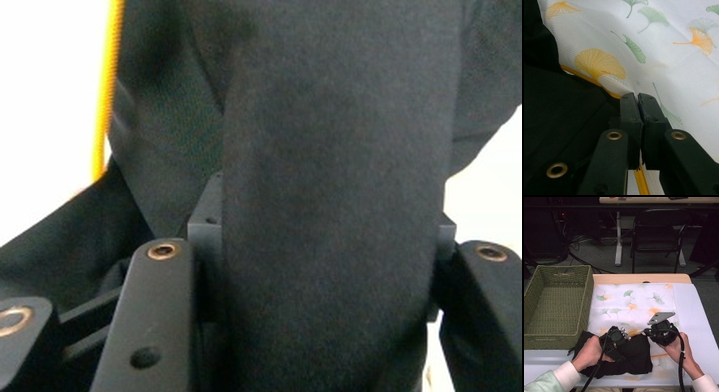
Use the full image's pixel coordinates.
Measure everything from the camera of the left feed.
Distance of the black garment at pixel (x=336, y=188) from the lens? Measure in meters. 0.06 m
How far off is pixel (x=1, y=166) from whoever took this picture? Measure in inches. 6 in
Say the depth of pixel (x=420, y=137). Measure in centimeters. 6 cm
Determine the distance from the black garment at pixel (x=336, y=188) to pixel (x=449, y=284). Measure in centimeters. 3 cm
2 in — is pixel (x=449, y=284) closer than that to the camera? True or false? False
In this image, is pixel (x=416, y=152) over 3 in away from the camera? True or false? False
